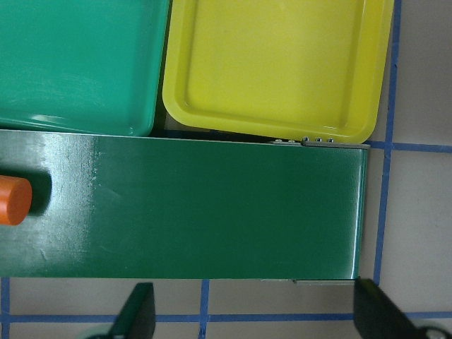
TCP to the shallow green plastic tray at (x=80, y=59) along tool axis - 24.7 cm
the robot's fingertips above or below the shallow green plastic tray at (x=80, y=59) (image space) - below
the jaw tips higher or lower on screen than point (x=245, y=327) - higher
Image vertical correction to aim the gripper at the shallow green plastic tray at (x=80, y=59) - up
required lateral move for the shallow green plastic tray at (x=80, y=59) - left
